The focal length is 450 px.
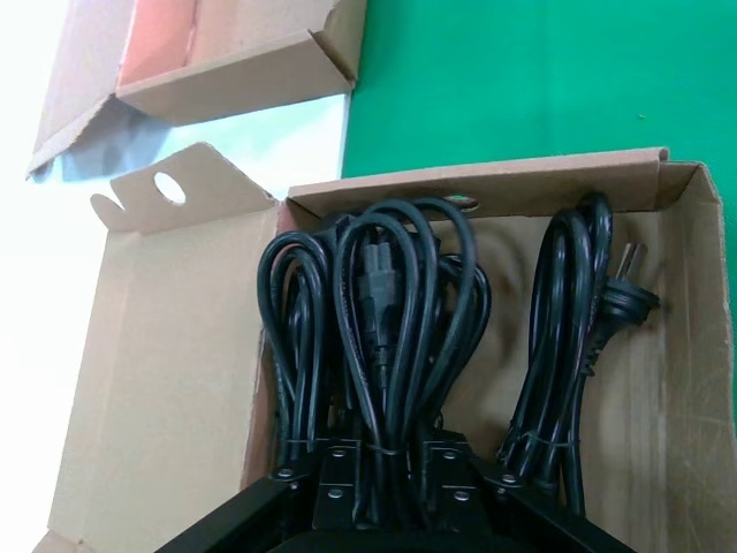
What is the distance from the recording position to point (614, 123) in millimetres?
225

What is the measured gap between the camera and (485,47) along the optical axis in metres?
0.265

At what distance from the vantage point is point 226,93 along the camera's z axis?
313 millimetres

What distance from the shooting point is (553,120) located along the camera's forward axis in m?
0.239

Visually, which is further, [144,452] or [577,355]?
[144,452]

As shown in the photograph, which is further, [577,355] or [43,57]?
[43,57]

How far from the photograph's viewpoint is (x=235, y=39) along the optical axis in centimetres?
35.2

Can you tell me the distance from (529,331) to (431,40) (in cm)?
19.2

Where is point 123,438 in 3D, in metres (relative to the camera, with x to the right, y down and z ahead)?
(-0.167, 0.114, 0.309)

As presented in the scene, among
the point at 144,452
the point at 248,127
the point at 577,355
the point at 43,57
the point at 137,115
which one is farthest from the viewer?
the point at 43,57

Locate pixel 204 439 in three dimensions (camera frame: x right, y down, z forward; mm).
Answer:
(-94, 97, 262)

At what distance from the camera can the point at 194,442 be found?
26.7cm

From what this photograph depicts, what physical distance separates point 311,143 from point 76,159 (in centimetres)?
26.5

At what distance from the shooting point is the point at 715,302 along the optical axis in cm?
16.1

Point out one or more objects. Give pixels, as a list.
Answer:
- black power cords (380, 334)

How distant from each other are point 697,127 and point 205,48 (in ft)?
1.141

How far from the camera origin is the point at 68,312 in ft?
1.251

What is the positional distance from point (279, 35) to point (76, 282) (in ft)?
0.872
